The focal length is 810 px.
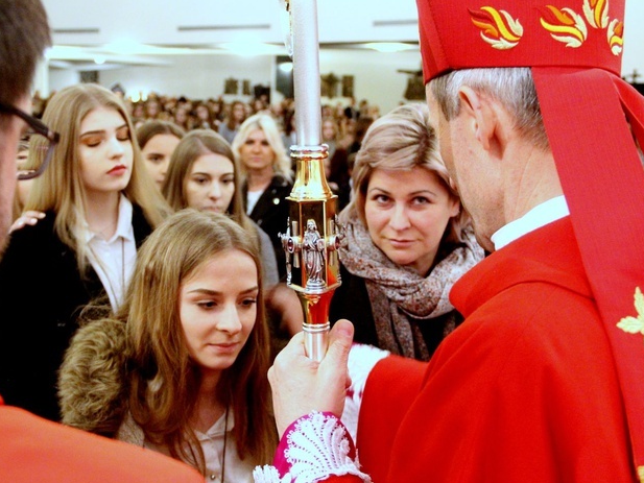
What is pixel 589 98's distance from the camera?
4.39 ft

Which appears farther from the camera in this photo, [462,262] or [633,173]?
[462,262]

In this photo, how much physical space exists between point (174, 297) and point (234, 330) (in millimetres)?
213

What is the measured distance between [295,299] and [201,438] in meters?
0.65

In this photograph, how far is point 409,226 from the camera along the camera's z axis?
2.57m

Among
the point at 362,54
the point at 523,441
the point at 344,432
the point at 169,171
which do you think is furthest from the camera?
the point at 362,54

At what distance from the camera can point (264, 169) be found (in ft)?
17.5

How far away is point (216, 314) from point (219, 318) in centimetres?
2

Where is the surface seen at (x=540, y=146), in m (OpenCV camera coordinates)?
(0.37, -0.16, 1.36)

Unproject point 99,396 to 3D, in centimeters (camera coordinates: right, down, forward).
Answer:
(-59, 41, 214)

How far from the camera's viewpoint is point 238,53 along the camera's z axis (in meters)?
13.7

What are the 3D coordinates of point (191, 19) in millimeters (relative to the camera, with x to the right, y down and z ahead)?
(-1843, -3140, 11358)

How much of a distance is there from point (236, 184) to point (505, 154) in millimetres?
2648

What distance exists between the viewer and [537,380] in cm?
118

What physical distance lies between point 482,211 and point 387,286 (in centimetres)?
116

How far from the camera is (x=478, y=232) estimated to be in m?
1.53

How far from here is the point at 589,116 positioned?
1.32 m

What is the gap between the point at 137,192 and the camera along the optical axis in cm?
318

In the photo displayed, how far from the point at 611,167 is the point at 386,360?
2.59ft

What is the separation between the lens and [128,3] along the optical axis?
37.9 feet

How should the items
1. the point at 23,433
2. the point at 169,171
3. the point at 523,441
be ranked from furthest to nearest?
the point at 169,171 > the point at 523,441 > the point at 23,433

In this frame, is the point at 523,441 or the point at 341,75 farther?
the point at 341,75

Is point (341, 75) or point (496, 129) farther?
point (341, 75)
